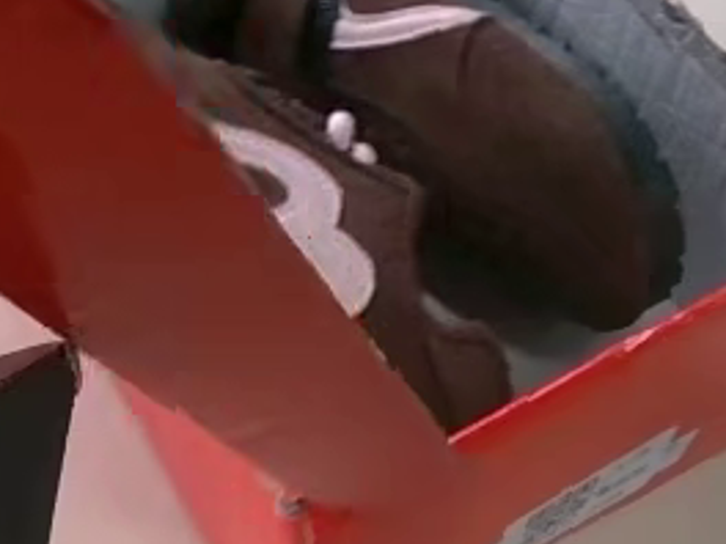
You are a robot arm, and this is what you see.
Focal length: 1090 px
Q: Checking: how far is pixel (x=4, y=451) from my camera right now? Round it.
A: Roughly 8 centimetres from the viewpoint.
Q: please estimate depth for pixel (x=463, y=355)
Round it.
A: It's roughly 21 centimetres from the lens.
Q: From this vantage point, how far off is pixel (x=576, y=97)? Round it.
A: It's about 23 centimetres away.
Q: From this vantage point, how far off is pixel (x=309, y=67)? Round it.
A: Maybe 26 centimetres.
Q: Find out if pixel (x=323, y=116) is farther than 16 centimetres from the camera
A: Yes
